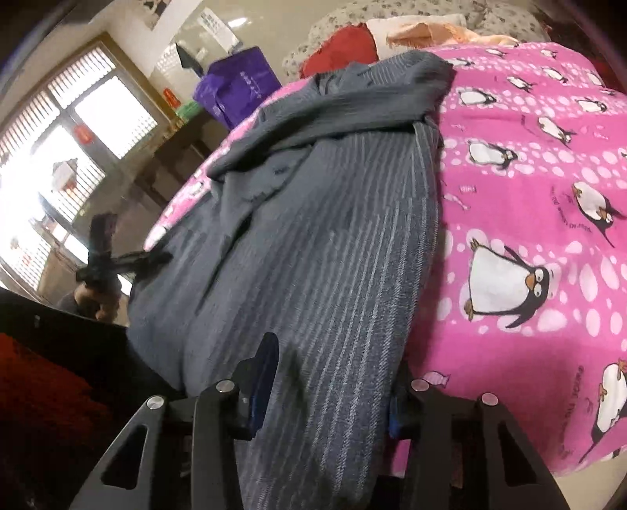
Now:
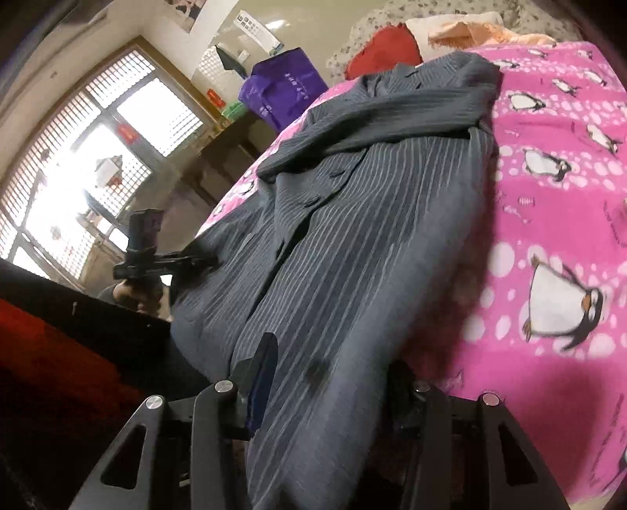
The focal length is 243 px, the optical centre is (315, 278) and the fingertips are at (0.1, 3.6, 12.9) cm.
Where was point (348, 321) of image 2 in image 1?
[292, 309]
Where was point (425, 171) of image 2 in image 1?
[368, 165]
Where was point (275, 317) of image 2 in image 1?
[222, 312]
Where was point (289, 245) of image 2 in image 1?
[233, 242]
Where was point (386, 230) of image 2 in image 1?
[327, 221]
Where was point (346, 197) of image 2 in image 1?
[289, 193]
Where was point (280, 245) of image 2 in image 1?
[226, 243]
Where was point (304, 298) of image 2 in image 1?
[248, 292]
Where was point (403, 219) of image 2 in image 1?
[344, 210]
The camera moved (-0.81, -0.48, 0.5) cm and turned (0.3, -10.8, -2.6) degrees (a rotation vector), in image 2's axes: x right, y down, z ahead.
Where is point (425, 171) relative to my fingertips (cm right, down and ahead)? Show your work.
In image 1: (368, 165)
Lens distortion: too large to triangulate
Estimated depth ≈ 18.1 cm
Right of the camera ≈ 9.6 cm
Down from the camera ≈ -9.3 cm
Offset = (right, down, depth) − fingertips = (9.6, -9.3, 18.1) − (0.1, 3.6, 12.9) = (9.5, -12.9, 5.2) cm
Between the fingers? no
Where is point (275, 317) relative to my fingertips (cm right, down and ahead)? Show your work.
In image 1: (222, 312)
Lens distortion: small
With the camera's turn undone = (222, 312) rotated by (-0.3, 10.8, 2.6) degrees = (270, 308)
Shift in y = 308 − 317 = -9 px, too small to triangulate
Estimated depth ≈ 17.0 cm
Right of the camera = (x − centre x) × depth ÷ focal length = (275 − 315) × 17.0 ÷ 243 = -2.8 cm
Down from the camera = (y − centre y) × depth ÷ focal length = (317 − 278) × 17.0 ÷ 243 = 2.7 cm
Offset = (right, down, depth) − fingertips = (-2.8, 2.7, 17.0) − (0.1, 3.6, 12.9) = (-2.9, -0.9, 4.1) cm
Between the fingers? no
